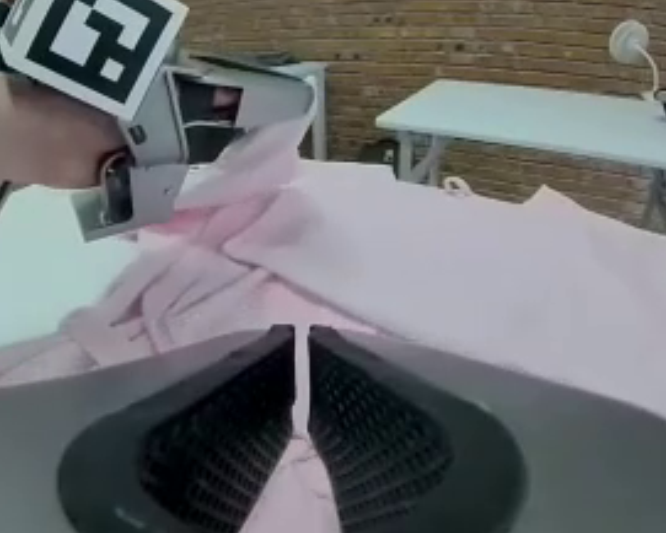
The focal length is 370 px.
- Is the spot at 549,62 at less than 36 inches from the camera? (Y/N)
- N
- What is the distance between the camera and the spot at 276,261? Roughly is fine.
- I'd say 32 centimetres.
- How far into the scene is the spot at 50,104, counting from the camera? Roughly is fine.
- Somewhere near 14 centimetres.
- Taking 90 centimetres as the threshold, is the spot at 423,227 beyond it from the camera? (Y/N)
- N
